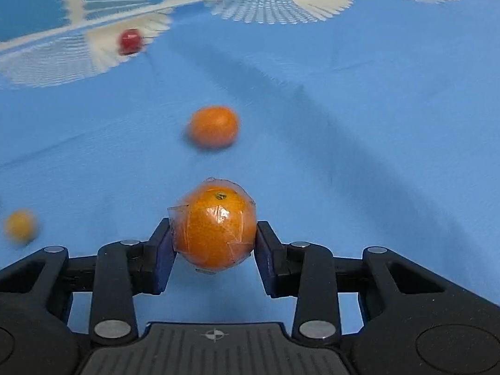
width (the orange at <214, 220>): 3.5 centimetres
the orange at <214, 220> z-depth: 12.7 centimetres
range to the red fruit at <129, 42>: 39.8 centimetres
